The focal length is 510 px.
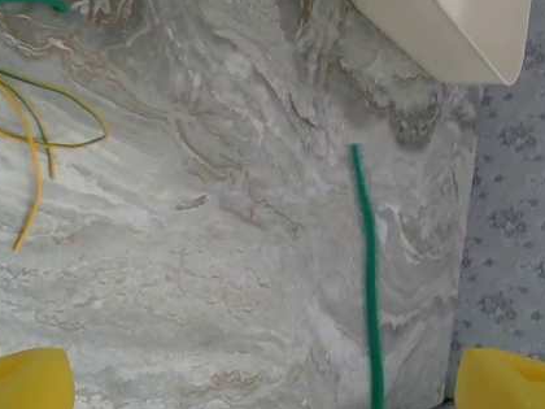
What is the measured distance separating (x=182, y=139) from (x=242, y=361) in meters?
0.158

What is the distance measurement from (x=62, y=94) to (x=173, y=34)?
0.075 metres

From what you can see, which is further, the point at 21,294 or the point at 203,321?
the point at 203,321

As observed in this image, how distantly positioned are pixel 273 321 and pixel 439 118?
0.322 metres

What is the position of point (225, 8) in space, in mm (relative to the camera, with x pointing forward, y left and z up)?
(304, 29, 119)

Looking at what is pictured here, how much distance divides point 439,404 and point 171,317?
497mm

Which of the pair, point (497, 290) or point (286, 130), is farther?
point (497, 290)

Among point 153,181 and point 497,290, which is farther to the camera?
point 497,290

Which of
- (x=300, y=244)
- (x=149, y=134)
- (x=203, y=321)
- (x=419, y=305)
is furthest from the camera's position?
(x=419, y=305)

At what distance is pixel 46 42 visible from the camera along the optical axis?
222 millimetres

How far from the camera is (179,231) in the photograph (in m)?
0.295

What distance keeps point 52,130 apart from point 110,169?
36 mm

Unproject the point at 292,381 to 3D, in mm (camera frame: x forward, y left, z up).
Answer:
(396, -15, -135)

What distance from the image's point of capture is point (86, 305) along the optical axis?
0.829ft

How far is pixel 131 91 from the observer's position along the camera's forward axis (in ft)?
0.851

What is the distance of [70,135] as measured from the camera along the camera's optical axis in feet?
0.776

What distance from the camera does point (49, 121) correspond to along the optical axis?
0.228 metres

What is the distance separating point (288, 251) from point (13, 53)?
8.95 inches

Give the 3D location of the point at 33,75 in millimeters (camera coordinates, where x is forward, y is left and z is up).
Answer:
(220, 106, 57)

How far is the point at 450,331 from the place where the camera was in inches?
25.73

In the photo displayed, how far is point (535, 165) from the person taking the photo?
68.3cm

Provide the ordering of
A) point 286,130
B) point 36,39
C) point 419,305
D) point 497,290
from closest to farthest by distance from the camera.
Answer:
point 36,39
point 286,130
point 419,305
point 497,290

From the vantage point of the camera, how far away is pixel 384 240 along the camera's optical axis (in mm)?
492
